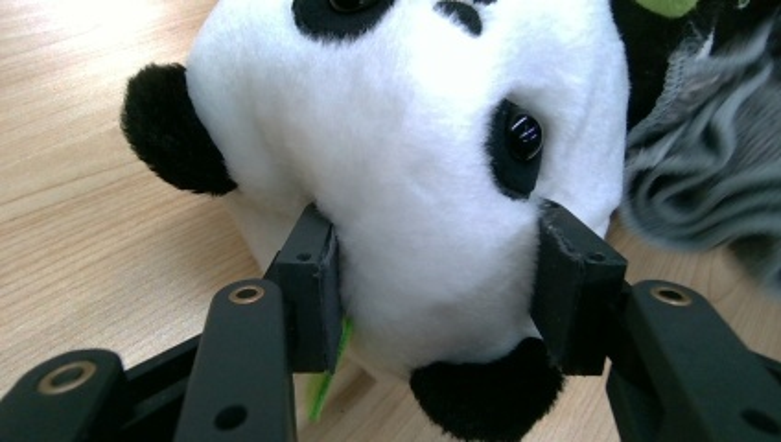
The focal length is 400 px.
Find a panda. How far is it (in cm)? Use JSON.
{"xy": [420, 115], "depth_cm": 7.6}
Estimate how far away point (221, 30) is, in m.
0.09
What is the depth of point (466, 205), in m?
0.07
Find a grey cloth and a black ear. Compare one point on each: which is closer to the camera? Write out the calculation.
Grey cloth: pixel (684, 179), depth: about 12.9 cm
Black ear: pixel (166, 133), depth: about 9.2 cm
Comparison: 9.2 < 12.9
Closer to the camera: black ear
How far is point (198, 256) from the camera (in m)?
0.14
